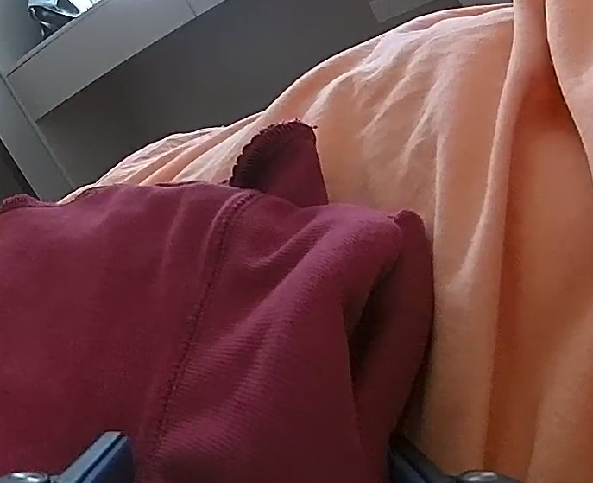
Am I right that point (192, 329) is closer to the camera than point (213, 36), or not? -> Yes.
How far is point (476, 207) located from point (117, 75)? -> 2.41 m.
Find the distance between point (117, 75) and the camera. -> 2.38 m.
Camera-to-point (476, 207) range? -> 0.17 m.
Given 0.2 m, is point (247, 448) nearer the camera than that? -> Yes.
How much distance separates the camera from point (189, 69)? -> 2.32 m.
What's the z-distance of point (196, 47) from the camera? -> 2.28 m.
